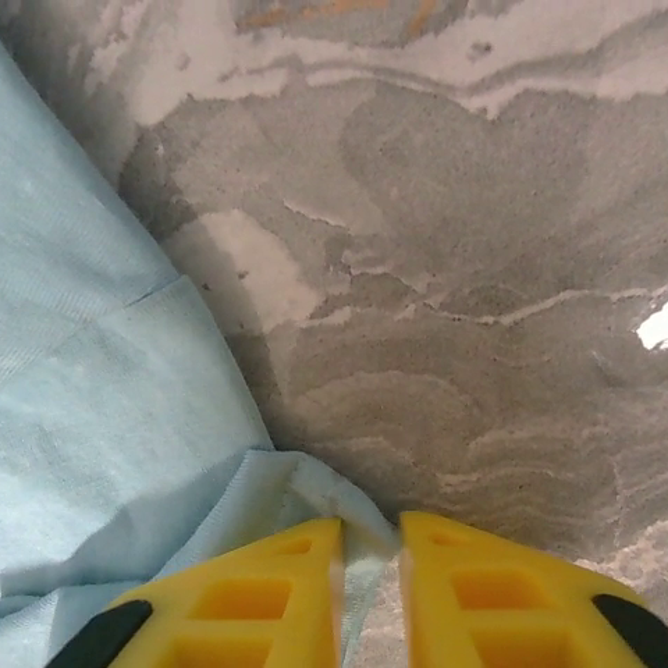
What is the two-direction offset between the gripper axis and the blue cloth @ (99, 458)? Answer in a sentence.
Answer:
Along its own axes, the gripper should go toward the blue cloth @ (99, 458) by 1.9 in left and 0.4 in up.
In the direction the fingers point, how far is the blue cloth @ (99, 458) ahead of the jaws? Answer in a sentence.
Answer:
Along the gripper's pointing direction, the blue cloth @ (99, 458) lies ahead of the fingertips by 0.3 in.
